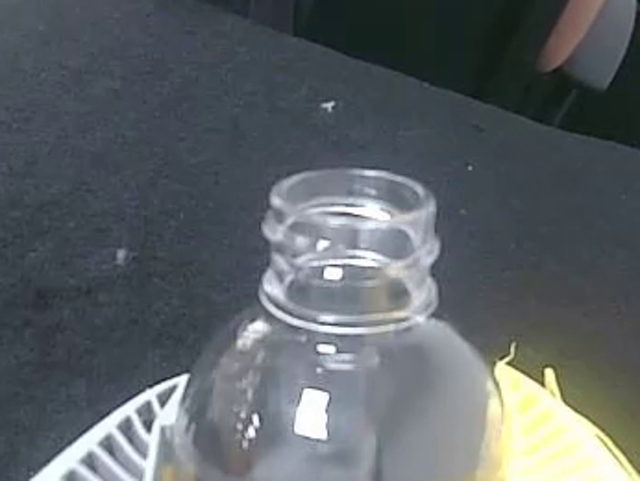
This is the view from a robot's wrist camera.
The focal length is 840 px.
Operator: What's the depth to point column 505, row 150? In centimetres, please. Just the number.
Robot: 41.4
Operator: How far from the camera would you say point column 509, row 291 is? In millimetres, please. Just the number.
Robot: 332
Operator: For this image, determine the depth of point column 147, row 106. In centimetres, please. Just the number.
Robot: 38.3
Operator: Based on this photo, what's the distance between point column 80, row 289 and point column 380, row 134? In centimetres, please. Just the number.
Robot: 17.5
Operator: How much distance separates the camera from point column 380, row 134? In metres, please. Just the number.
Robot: 0.403
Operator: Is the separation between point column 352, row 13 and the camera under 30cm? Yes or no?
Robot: no
